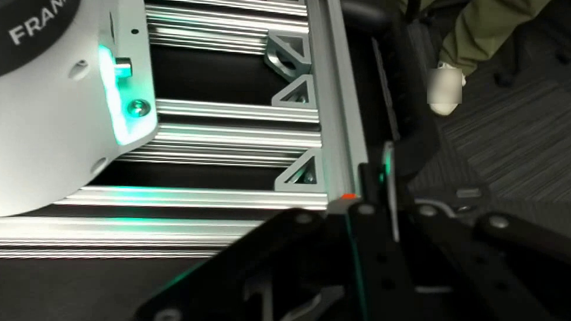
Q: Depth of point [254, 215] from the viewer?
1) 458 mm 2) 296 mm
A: 2
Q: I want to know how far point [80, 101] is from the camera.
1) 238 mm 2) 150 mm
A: 1
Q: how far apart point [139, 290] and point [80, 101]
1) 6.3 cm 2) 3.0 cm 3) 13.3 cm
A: 3
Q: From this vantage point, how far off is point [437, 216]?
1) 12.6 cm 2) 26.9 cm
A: 1
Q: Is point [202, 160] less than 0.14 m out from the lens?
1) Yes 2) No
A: 2
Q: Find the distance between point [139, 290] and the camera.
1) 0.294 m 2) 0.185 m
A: 1
